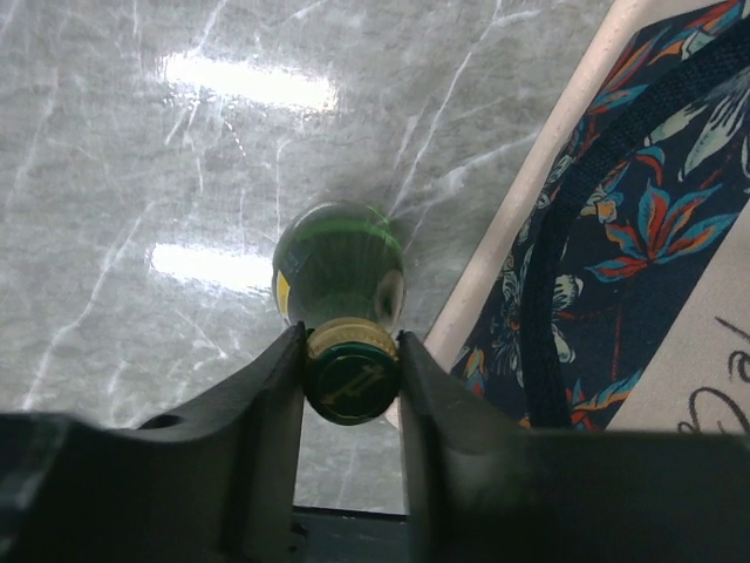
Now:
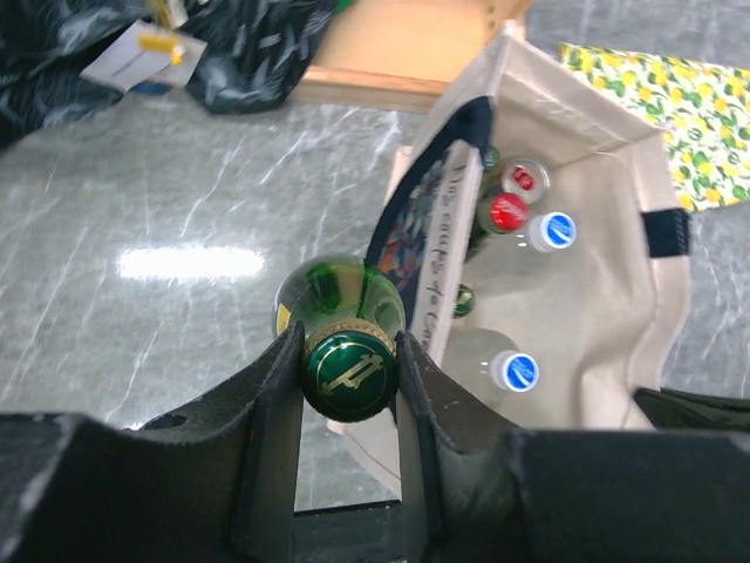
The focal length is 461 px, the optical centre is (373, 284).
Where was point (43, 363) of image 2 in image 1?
out of view
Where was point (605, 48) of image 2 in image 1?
out of view
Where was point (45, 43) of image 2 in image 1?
out of view
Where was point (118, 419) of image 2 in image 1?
[74, 341]
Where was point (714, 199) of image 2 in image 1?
out of view
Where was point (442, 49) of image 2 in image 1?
out of view
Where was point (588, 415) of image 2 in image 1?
out of view
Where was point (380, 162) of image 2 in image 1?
out of view
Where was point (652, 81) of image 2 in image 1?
out of view
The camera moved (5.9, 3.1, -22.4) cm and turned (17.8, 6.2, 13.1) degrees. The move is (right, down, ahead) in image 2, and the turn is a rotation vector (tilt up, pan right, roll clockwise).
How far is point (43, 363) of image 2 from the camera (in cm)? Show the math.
Same point in image 1: out of view, so can't triangulate
Depth ≈ 45.8 cm
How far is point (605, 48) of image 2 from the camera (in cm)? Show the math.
Same point in image 1: out of view, so can't triangulate
Depth ≈ 63.6 cm
